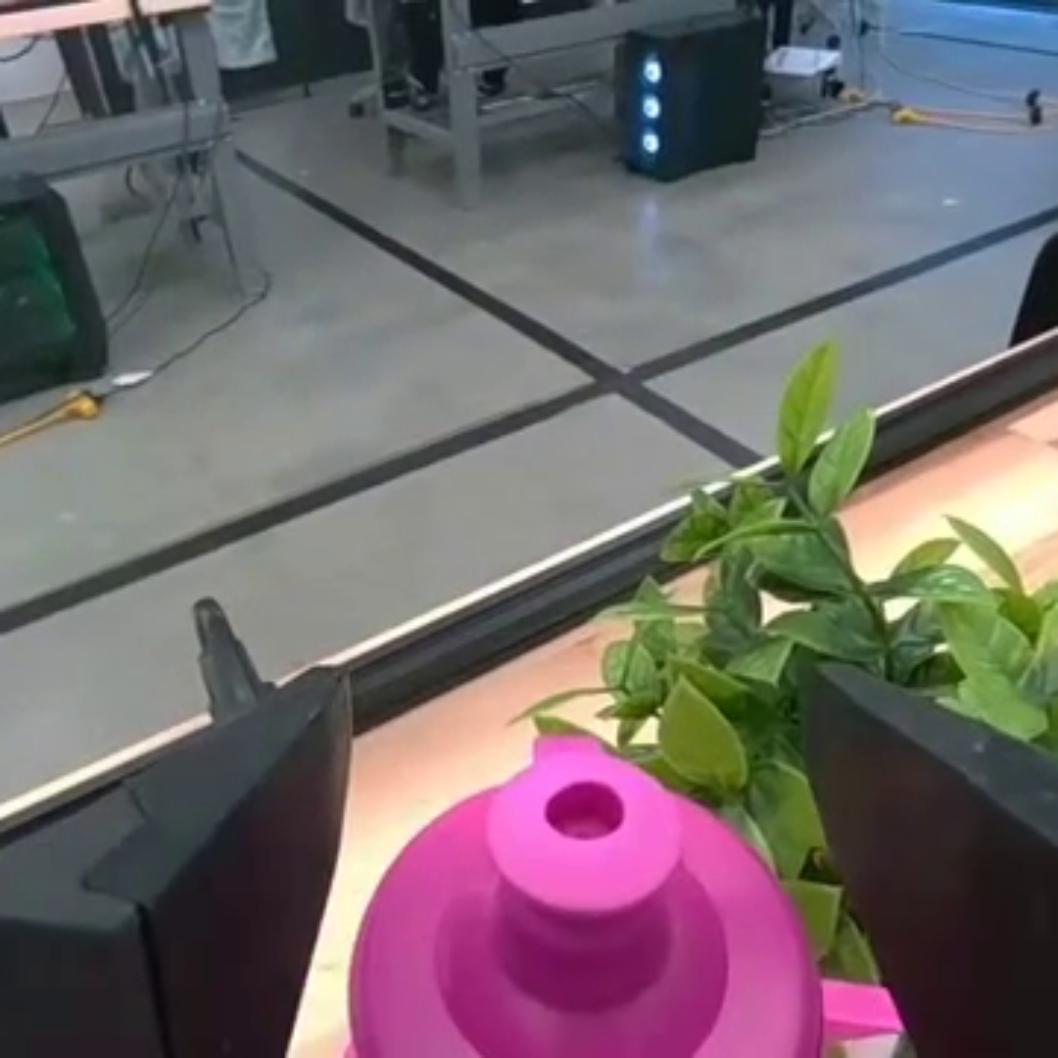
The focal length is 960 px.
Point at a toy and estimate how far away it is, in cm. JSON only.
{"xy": [568, 912], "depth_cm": 7.5}
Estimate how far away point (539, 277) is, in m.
2.924
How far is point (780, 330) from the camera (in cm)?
250.4
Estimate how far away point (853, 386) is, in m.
2.239
